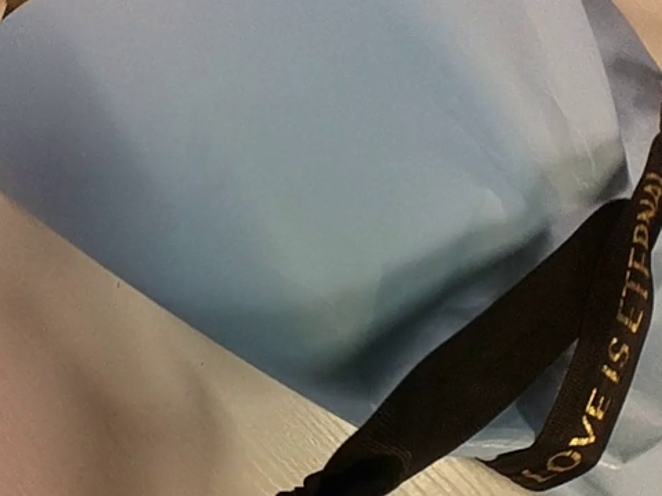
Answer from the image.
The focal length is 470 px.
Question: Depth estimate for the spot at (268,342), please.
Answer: About 14.4 cm.

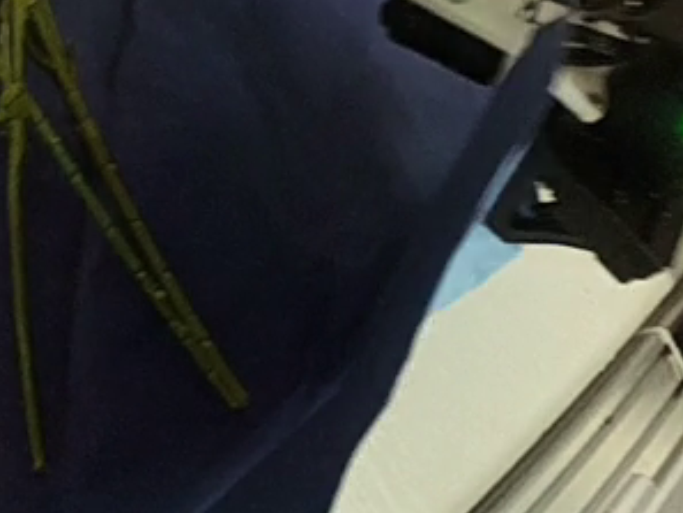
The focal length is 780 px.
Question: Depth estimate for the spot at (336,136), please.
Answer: About 41.1 cm.

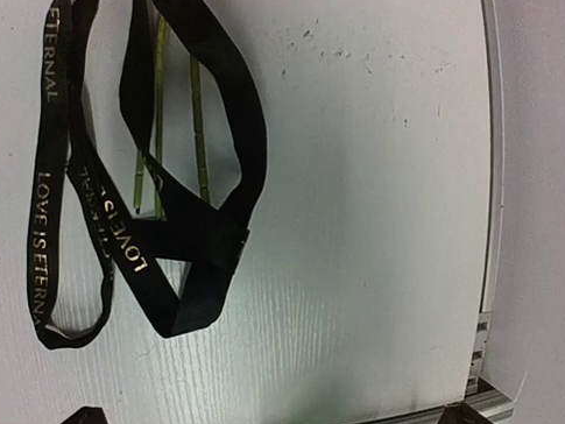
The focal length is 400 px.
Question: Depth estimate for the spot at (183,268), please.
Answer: About 25.9 cm.

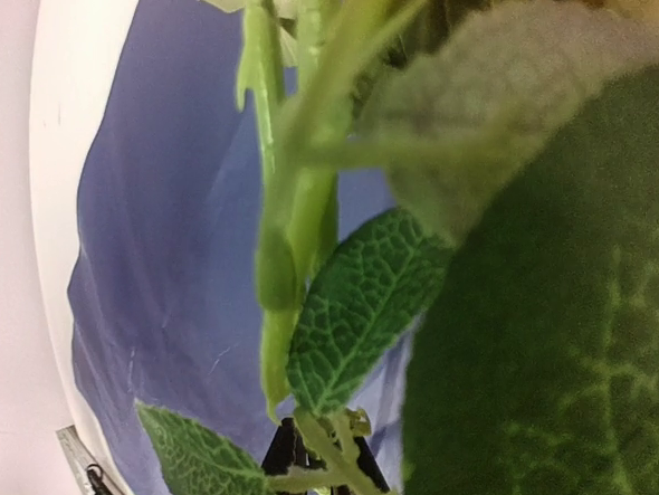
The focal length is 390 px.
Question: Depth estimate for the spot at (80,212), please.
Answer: About 28.9 cm.

